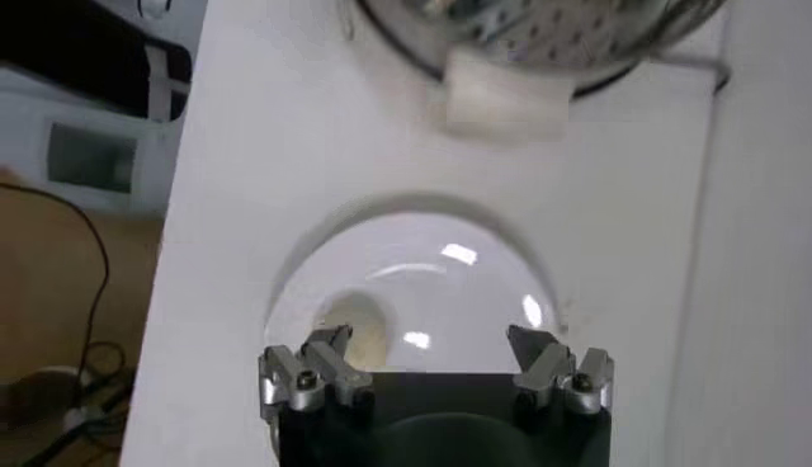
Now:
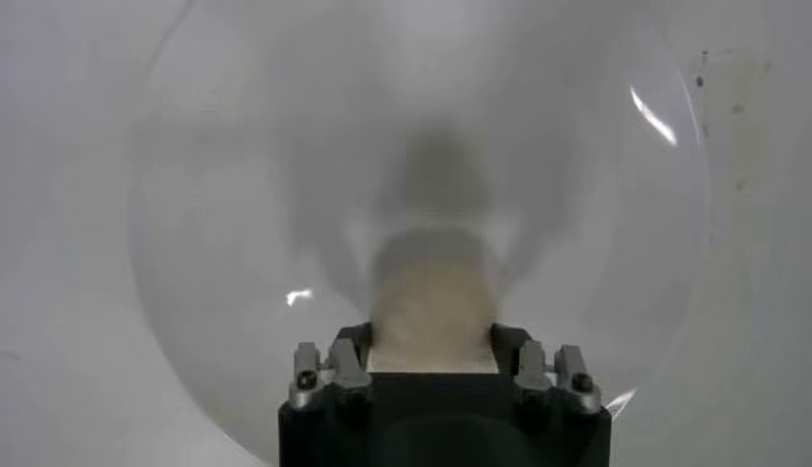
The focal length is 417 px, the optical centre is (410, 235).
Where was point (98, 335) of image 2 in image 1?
[225, 399]
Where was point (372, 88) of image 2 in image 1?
[395, 288]
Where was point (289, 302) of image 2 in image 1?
hidden
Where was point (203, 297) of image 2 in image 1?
hidden
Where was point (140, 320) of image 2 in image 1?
[250, 393]
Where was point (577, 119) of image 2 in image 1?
[499, 317]
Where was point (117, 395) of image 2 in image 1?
[228, 434]
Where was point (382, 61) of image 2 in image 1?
[403, 276]
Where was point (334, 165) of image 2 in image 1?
[369, 325]
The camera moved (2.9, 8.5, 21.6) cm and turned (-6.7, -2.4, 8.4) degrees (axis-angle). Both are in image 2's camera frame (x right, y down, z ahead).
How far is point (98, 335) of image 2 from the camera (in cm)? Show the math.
Same point in image 1: (225, 399)
Lens distortion: small
With the camera's turn undone = (225, 399) rotated by (6.7, 2.4, -8.4) degrees = (273, 365)
Shift in x = 273 - 98 = 175 px
Pixels from centre = 273 - 410 = -137 px
Depth = (focal length × move right - pixels from centre × move ahead) / shift = (417 × 2.9 - (-137) × 21.6) / 175 = (1209.3 - (-2959.2)) / 175 = 4168.5 / 175 = 23.8 cm
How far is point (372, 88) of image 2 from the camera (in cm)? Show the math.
Same point in image 1: (395, 288)
Lens distortion: small
With the camera's turn undone = (395, 288) rotated by (6.7, 2.4, -8.4) degrees = (417, 239)
Shift in y = 239 - 88 = 151 px
Pixels from centre = 239 - 235 = 4 px
Depth = (focal length × move down - pixels from centre × move ahead) / shift = (417 × 8.5 - 4 × 21.6) / 151 = (3544.5 - 86.4) / 151 = 3458.1 / 151 = 22.9 cm
